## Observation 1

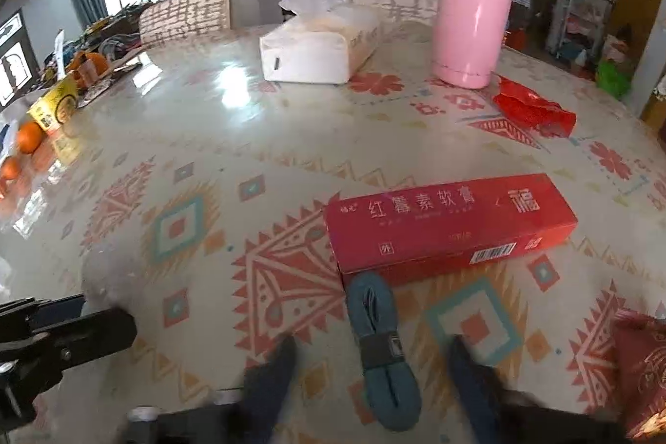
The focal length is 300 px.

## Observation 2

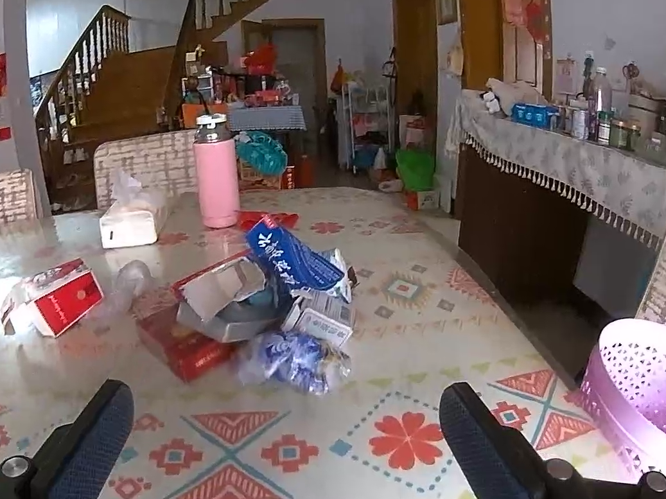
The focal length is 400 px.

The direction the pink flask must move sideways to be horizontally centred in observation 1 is left.
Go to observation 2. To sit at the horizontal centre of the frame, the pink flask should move right.
